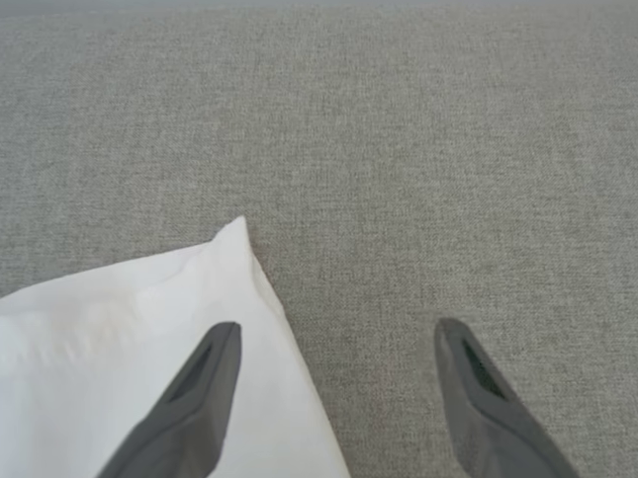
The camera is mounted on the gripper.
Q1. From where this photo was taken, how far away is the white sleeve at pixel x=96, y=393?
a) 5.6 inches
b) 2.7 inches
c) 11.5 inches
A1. a

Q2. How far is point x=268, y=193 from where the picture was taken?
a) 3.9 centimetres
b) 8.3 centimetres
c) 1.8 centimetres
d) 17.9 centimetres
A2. d

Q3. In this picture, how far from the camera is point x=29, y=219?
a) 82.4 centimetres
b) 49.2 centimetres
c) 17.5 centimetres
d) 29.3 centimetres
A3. c

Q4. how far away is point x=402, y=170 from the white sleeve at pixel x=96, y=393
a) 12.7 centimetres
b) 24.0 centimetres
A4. a

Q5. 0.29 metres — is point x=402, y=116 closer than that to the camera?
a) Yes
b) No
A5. a

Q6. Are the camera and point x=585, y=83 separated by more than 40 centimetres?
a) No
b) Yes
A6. a

